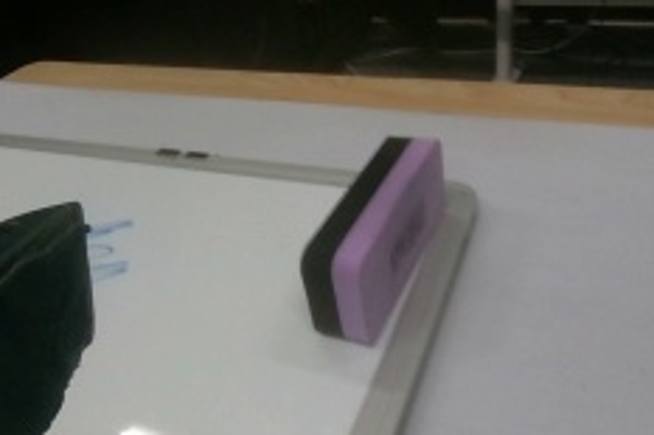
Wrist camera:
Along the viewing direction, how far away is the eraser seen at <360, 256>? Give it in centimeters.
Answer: Close to 25.2 cm.
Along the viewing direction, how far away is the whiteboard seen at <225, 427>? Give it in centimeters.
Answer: Close to 25.3 cm.
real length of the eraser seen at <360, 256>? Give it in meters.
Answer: Looks like 0.109 m.
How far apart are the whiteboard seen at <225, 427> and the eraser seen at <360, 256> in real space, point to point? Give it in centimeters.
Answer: Somewhere around 9.1 cm.
